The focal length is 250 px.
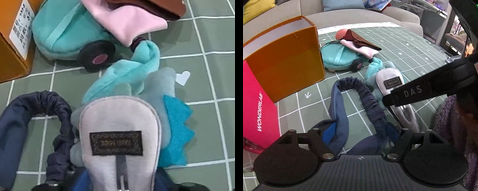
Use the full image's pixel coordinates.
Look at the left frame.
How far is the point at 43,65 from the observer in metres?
0.24

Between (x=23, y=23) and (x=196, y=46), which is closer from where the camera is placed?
(x=196, y=46)

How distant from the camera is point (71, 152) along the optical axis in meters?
0.15

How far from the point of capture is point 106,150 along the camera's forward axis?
0.433 feet

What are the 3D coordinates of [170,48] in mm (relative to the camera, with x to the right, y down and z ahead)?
(49, -44, 223)

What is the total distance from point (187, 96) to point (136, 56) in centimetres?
5.2

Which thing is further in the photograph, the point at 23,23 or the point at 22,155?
the point at 23,23

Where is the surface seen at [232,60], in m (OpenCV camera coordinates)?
(0.102, -0.033, 0.203)

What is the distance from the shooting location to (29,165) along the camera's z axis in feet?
0.62

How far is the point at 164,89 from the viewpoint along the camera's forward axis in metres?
0.14

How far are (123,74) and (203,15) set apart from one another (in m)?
0.12

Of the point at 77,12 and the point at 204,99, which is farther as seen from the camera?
the point at 77,12

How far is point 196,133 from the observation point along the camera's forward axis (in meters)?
0.17

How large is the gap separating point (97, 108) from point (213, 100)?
3.95 inches

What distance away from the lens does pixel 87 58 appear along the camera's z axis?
0.695 ft

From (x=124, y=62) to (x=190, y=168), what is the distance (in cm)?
9.1

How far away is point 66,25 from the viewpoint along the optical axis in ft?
0.73
